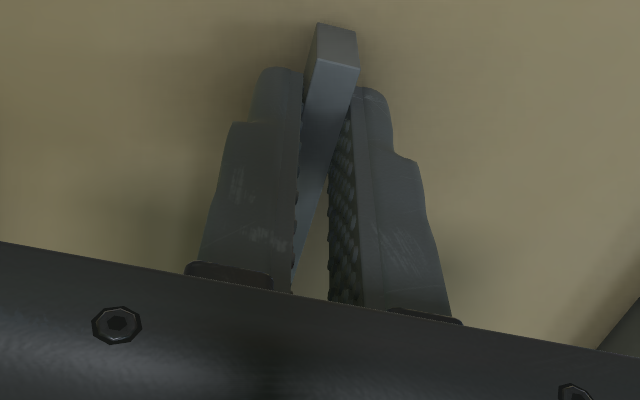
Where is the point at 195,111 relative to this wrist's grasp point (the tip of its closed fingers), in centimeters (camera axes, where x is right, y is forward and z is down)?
(-3.3, 0.9, -0.1)

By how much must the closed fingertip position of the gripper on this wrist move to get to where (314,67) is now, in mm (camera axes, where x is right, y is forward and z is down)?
(0, -22, -6)

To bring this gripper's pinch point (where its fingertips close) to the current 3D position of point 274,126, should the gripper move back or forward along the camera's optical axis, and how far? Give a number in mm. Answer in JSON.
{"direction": "back", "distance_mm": 32}

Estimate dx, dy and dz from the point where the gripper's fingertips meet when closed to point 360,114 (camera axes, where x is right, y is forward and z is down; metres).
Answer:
(0.010, -0.017, 0.003)

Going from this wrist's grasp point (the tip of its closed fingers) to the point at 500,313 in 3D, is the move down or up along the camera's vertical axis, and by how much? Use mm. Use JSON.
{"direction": "down", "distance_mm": 62}

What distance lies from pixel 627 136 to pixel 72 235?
166mm

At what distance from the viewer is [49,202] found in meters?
0.178

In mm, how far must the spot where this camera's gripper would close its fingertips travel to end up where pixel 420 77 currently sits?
29

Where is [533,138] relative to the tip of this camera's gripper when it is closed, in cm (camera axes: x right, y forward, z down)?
(6.0, 1.4, 0.5)

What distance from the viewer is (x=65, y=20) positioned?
0.145 metres

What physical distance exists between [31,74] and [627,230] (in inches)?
7.01

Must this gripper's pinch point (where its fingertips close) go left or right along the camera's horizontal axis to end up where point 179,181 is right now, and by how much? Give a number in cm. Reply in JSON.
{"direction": "left", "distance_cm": 4.0}

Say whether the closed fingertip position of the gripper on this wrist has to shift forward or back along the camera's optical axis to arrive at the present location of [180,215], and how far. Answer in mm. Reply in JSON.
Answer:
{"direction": "forward", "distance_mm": 30}

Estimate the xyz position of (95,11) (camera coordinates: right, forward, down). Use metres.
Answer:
(-0.054, 0.143, -0.045)

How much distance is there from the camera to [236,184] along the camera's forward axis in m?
0.102

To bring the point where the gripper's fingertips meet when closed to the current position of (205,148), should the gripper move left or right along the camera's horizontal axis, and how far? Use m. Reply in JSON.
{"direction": "left", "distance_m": 0.031}

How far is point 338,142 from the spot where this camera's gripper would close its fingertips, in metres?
0.015

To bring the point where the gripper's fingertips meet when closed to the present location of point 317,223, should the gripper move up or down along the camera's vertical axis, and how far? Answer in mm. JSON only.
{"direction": "down", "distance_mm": 30}

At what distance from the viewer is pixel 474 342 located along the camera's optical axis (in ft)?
0.227

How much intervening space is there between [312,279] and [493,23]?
0.098m
